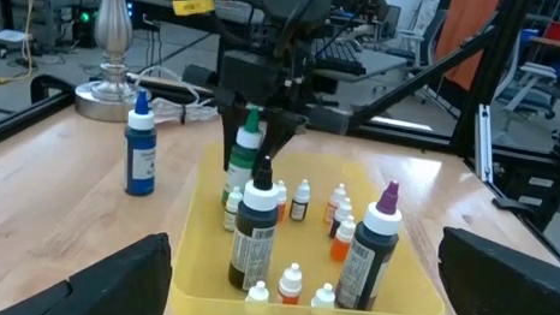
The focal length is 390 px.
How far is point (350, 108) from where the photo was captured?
0.807 metres

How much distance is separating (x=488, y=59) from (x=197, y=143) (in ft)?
1.749

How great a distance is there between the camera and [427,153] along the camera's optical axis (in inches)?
29.71

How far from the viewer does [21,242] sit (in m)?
0.334

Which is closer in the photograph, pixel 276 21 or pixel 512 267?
pixel 512 267

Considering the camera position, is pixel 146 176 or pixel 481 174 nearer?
pixel 146 176

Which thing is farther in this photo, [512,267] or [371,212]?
[371,212]

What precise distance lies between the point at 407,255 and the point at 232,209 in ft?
0.567

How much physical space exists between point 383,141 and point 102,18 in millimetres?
541

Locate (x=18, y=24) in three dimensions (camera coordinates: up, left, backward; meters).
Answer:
(1.291, 2.543, -3.709)

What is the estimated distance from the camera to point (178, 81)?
0.800 metres

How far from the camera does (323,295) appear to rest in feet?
0.944

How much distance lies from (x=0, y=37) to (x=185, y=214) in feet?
13.061

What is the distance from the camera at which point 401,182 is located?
612 millimetres

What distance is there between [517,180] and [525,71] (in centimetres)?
366.1

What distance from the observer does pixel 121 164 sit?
0.500m

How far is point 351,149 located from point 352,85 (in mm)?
372

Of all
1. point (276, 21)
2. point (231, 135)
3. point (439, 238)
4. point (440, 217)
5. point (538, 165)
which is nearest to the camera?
point (276, 21)

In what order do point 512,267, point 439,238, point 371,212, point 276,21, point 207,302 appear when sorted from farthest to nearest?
point 439,238, point 276,21, point 371,212, point 207,302, point 512,267

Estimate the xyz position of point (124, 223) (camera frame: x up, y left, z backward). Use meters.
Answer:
(-0.067, 0.159, -0.388)

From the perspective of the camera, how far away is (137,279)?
8.2 centimetres

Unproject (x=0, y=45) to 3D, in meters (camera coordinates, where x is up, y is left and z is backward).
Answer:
(1.012, 2.518, -3.423)

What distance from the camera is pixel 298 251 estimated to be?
0.400m
